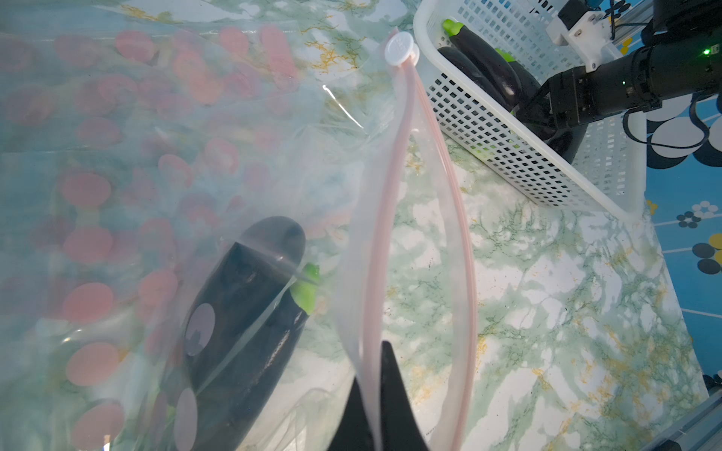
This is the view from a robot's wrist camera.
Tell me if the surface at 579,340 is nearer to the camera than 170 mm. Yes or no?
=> no
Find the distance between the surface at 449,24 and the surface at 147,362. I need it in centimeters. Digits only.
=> 51.0
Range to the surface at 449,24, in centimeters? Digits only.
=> 38.1
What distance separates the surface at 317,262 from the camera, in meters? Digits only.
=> 0.260
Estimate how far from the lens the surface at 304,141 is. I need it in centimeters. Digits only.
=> 28.2
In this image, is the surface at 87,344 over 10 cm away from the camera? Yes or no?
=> yes
